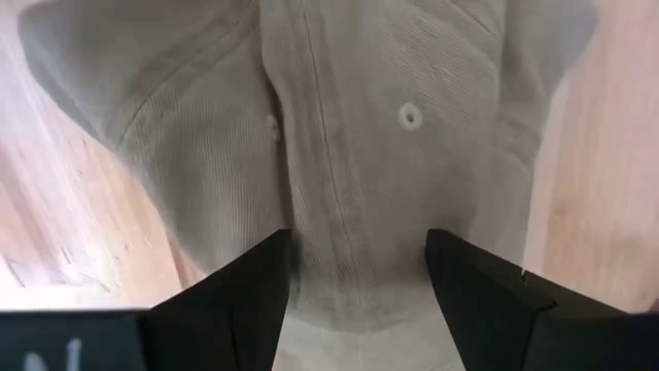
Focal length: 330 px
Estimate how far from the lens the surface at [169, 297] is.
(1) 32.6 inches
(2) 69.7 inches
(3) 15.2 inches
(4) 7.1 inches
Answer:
4
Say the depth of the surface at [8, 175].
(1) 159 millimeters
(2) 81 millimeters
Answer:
1
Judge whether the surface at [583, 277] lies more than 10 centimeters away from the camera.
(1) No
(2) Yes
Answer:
2
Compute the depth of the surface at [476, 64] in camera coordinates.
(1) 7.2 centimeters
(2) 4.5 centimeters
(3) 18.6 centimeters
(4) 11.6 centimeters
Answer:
4
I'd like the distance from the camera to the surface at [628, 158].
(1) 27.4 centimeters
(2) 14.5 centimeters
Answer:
2
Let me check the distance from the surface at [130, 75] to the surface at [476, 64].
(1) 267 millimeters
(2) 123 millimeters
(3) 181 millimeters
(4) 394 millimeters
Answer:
2
